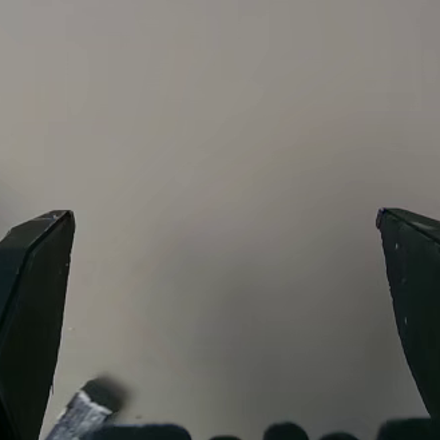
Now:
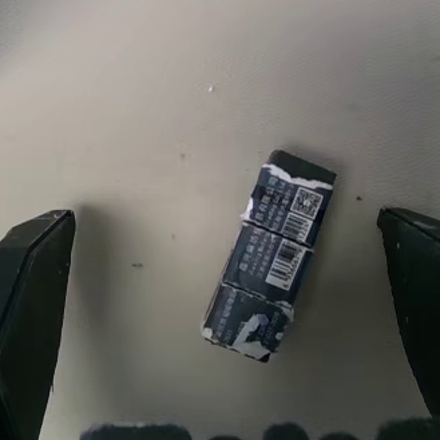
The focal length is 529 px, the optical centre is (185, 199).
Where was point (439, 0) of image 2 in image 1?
[208, 310]
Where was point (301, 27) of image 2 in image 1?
[130, 305]
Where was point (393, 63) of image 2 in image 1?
[175, 340]
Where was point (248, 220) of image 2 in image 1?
[59, 418]
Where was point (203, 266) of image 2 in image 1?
hidden
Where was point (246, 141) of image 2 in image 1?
[80, 365]
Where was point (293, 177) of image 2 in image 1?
[91, 399]
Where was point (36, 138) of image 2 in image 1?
out of view
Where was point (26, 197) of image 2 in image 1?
out of view
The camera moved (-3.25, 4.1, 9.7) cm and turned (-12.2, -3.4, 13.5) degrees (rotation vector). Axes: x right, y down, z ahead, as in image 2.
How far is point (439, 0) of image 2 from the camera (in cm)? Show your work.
Match in image 1: (208, 310)
Lens distortion: small
With the camera's turn undone = (208, 310) rotated by (12.2, 3.4, -13.5) degrees = (250, 185)
Parallax in x = 250 - 439 = -189 px
Pixels from centre = 250 - 185 = 65 px
Depth = (focal length × move right - pixels from centre × move ahead) / parallax = (529 × (-3.25) - 65 × 9.7) / (-189) = (-1719.25 - 630.5) / (-189) = -2349.75 / (-189) = 12.4 cm
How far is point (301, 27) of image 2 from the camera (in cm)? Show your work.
Match in image 1: (130, 305)
Lens distortion: small
With the camera's turn undone = (130, 305) rotated by (12.2, 3.4, -13.5) degrees = (175, 198)
Parallax in y = 198 - 27 = 171 px
Pixels from centre = 198 - 199 = -1 px
Depth = (focal length × move down - pixels from centre × move ahead) / parallax = (529 × 4.1 - (-1) × 9.7) / 171 = (2168.9 - (-9.7)) / 171 = 2178.6 / 171 = 12.7 cm
